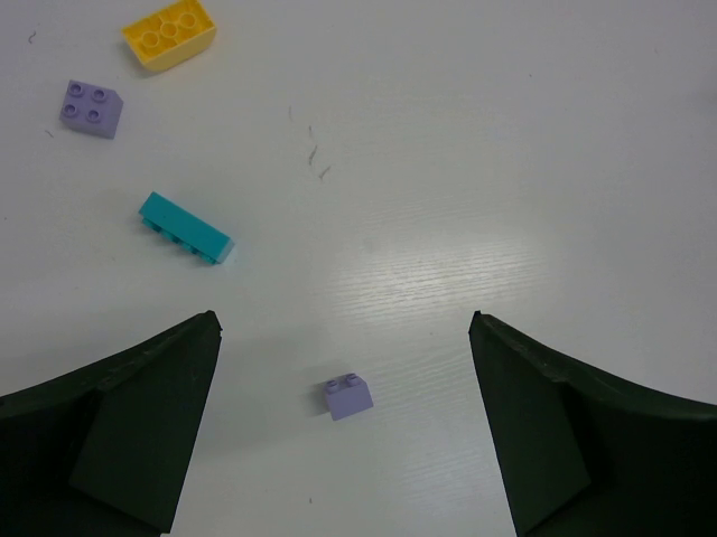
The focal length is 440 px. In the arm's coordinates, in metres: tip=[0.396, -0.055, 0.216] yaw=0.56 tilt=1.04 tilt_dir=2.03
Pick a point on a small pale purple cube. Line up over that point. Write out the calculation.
Small pale purple cube: at (91, 111)
Going straight down, the gripper lands at: (310, 333)
Offset right in the image: about -0.163 m
Offset up in the image: about 0.160 m
Image right, in the arm's axes = (cos(yaw), sin(yaw)) = (cos(0.56), sin(0.56)) = (0.847, 0.531)
Image up, in the arm's axes = (-sin(yaw), cos(yaw)) = (-0.531, 0.847)
Move = offset right * image right + offset up * image up = -0.163 * (0.847, 0.531) + 0.160 * (-0.531, 0.847) = (-0.223, 0.049) m
Target = tip + move = (0.396, -0.055) + (-0.223, 0.049) = (0.173, -0.006) m
Distance to move = sqrt((-0.223)^2 + 0.049^2) = 0.228 m
Lined up before moving (within 0.02 m)? 0.228 >= 0.02, so no
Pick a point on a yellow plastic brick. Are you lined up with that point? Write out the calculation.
Yellow plastic brick: at (163, 39)
Going straight down, the gripper lands at: (310, 333)
Offset right in the image: about -0.119 m
Offset up in the image: about 0.223 m
Image right, in the arm's axes = (cos(yaw), sin(yaw)) = (cos(0.56), sin(0.56)) = (0.847, 0.531)
Image up, in the arm's axes = (-sin(yaw), cos(yaw)) = (-0.531, 0.847)
Move = offset right * image right + offset up * image up = -0.119 * (0.847, 0.531) + 0.223 * (-0.531, 0.847) = (-0.219, 0.126) m
Target = tip + move = (0.396, -0.055) + (-0.219, 0.126) = (0.177, 0.071) m
Distance to move = sqrt((-0.219)^2 + 0.126^2) = 0.253 m
Lined up (within 0.02 m)? 0.253 >= 0.02, so no
